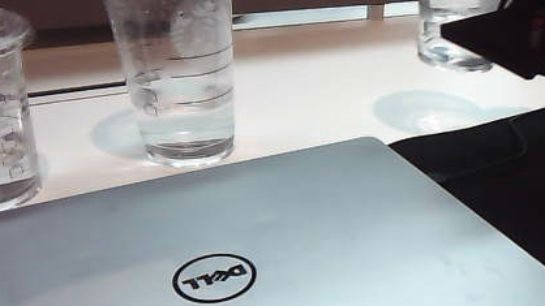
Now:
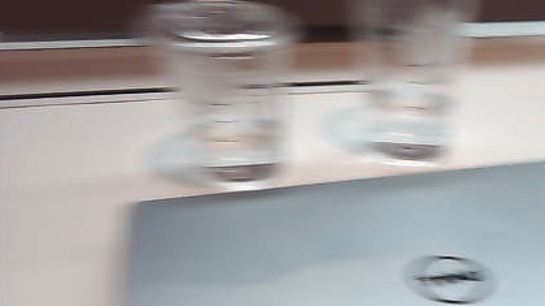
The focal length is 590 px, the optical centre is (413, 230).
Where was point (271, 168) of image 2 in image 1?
[24, 186]
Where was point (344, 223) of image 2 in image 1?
[98, 235]
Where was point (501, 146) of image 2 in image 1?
[291, 134]
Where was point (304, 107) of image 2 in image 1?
[72, 115]
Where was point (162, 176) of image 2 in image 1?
out of view
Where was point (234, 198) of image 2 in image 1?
out of view
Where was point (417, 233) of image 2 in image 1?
[182, 235]
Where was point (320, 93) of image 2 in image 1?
[92, 98]
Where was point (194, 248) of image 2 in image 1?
out of view
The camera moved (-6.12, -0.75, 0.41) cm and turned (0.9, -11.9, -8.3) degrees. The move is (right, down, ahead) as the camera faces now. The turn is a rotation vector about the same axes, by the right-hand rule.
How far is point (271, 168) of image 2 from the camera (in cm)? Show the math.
In image 1: (24, 186)
Lens distortion: small
Without the rotation = (24, 186) rotated by (-0.9, 11.9, 8.3) degrees = (189, 158)
Shift in x = 189 - 271 = -82 px
Pixels from centre = 189 - 413 = -224 px
Depth = (focal length * move right - pixels from centre * move ahead) / shift = (590 * (-6.12) - (-224) * 0.41) / (-82) = (-3610.8 - (-91.84)) / (-82) = -3518.96 / (-82) = 42.9 cm
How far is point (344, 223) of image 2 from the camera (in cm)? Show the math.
In image 1: (98, 235)
Lens distortion: small
Without the rotation = (98, 235) rotated by (-0.9, 11.9, 8.3) degrees = (243, 210)
Shift in x = 243 - 344 = -101 px
Pixels from centre = 243 - 413 = -170 px
Depth = (focal length * move right - pixels from centre * move ahead) / shift = (590 * (-6.12) - (-170) * 0.41) / (-101) = (-3610.8 - (-69.7)) / (-101) = -3541.1 / (-101) = 35.1 cm
